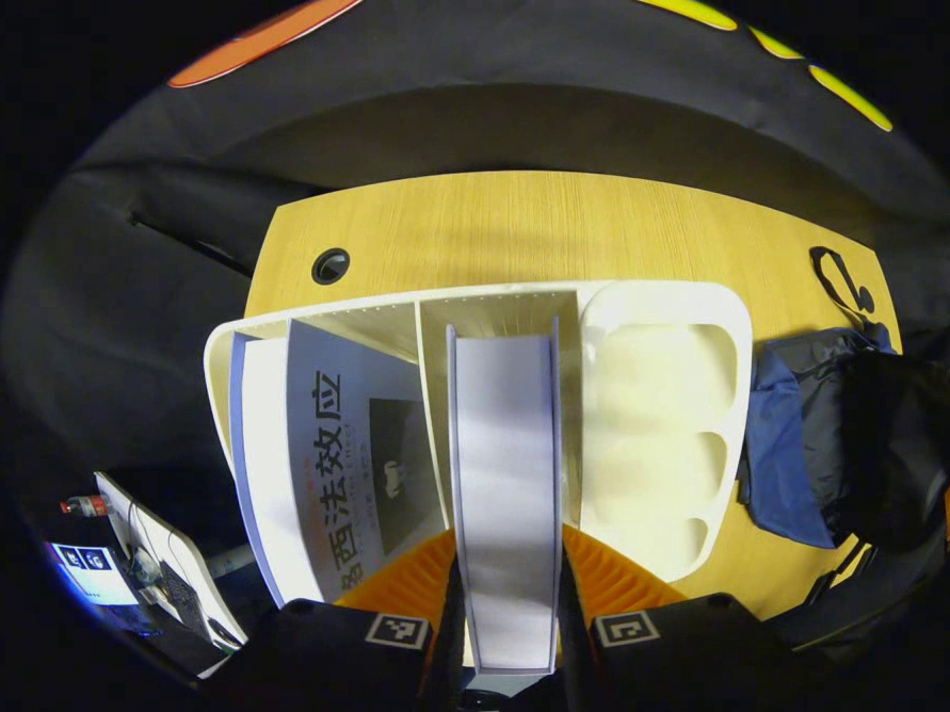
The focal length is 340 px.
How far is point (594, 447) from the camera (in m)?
0.17
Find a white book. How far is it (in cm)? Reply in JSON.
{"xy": [500, 369], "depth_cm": 12.0}
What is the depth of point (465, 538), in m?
0.11
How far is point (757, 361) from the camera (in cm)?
31.6
